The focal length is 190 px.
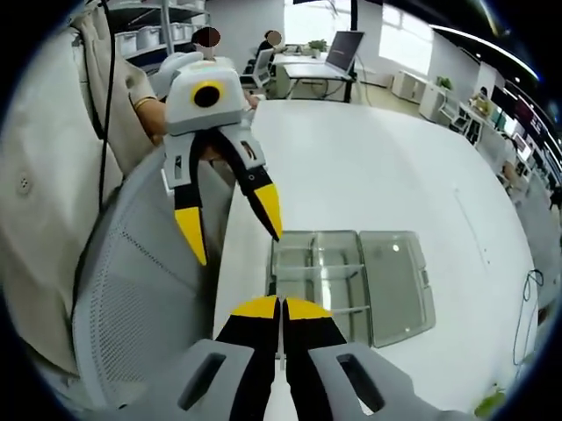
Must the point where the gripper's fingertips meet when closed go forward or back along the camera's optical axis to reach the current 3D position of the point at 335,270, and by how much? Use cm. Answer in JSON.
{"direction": "forward", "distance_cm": 9.5}

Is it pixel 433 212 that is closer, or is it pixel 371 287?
pixel 371 287

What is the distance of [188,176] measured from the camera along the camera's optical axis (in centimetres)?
14.4

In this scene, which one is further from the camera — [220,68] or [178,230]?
[178,230]

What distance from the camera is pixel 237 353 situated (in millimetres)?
51

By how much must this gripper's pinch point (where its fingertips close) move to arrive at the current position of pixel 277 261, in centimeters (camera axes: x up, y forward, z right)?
(-0.8, 14.2, -1.0)

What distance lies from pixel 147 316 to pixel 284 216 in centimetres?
26.0

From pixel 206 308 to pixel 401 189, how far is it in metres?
0.449

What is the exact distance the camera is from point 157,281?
193mm

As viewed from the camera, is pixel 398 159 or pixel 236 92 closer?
pixel 236 92

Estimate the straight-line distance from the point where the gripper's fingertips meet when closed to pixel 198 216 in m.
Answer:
0.094

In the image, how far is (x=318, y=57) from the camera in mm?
1935

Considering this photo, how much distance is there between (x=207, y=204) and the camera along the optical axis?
1.001 feet

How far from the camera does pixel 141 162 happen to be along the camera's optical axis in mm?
196

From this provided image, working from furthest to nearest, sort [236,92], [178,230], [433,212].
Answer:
[433,212], [178,230], [236,92]

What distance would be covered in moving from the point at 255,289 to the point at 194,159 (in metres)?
0.186

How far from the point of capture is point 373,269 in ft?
0.740

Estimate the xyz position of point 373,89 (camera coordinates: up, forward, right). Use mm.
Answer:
(2871, 3172, 2111)

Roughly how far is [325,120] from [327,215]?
375mm

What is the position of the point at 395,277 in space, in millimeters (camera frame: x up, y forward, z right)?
(-90, 218, 162)

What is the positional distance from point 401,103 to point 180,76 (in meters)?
4.325

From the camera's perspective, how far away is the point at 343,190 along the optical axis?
1.141 ft

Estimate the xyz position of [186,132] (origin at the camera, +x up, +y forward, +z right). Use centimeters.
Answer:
(8.0, 15.3, -9.3)

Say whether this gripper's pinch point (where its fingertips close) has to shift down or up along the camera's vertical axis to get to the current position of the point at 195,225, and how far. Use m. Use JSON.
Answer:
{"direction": "up", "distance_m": 0.053}

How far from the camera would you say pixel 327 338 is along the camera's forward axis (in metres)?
0.063

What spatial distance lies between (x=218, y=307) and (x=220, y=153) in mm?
203

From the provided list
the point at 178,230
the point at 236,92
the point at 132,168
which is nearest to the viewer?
the point at 236,92
